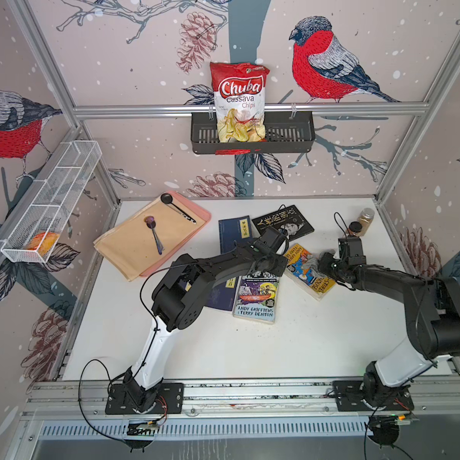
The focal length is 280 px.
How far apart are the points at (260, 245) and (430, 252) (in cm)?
64.6
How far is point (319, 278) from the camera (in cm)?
94.7
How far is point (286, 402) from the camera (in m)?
0.75
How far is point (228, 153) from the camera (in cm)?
90.7
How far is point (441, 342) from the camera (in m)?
0.46
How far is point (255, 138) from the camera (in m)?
0.92
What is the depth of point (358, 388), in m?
0.76
